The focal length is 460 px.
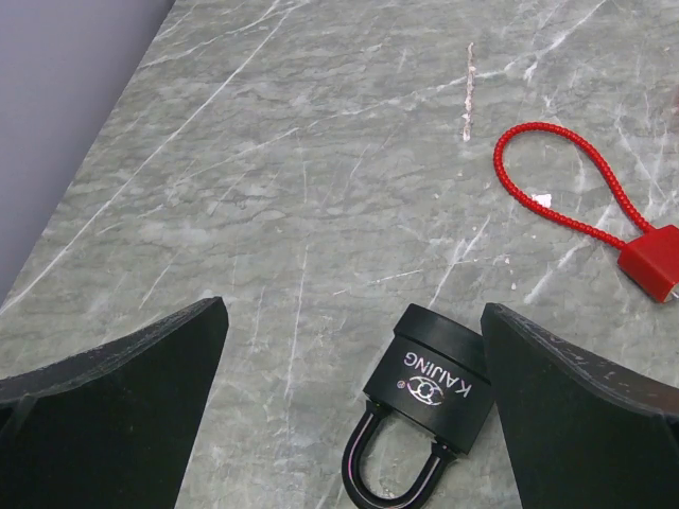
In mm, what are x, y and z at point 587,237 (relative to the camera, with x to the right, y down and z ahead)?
(139, -10, 247)

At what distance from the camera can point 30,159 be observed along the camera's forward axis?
340 millimetres

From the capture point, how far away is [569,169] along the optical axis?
0.272m

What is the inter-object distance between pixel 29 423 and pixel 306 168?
0.256 m

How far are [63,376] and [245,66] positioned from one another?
34.5cm

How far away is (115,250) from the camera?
0.301 m

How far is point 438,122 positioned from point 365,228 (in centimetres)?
9.8

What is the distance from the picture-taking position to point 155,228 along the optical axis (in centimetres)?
30.4

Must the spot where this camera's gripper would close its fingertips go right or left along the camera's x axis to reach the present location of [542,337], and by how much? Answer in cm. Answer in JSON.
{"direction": "right", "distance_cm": 4.4}

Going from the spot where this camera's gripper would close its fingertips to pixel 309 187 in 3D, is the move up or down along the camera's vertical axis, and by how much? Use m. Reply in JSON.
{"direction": "up", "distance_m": 0.062}

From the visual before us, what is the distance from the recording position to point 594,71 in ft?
1.023

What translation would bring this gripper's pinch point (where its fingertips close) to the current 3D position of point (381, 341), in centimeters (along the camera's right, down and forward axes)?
(1.8, 2.7, 8.8)

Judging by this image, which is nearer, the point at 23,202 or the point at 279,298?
the point at 279,298

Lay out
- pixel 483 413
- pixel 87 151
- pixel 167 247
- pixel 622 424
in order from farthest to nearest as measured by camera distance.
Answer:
pixel 87 151 → pixel 167 247 → pixel 483 413 → pixel 622 424

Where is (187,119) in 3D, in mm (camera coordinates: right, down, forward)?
(-115, -103, 357)

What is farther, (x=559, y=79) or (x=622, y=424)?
(x=559, y=79)

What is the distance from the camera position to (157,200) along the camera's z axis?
31.7 cm

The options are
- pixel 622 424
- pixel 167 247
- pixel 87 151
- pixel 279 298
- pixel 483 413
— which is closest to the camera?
pixel 622 424

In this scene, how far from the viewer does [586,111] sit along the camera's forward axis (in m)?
0.294

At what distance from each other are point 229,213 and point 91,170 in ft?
0.407

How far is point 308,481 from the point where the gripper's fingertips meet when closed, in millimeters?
106

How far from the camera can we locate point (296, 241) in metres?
0.279

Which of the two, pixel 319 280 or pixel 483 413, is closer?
pixel 483 413

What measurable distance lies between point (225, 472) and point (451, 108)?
0.262m

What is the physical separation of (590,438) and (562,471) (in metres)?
0.015

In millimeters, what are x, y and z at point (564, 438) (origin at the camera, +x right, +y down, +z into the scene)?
(43, 35, 84)

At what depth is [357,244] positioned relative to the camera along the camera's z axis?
27.1cm
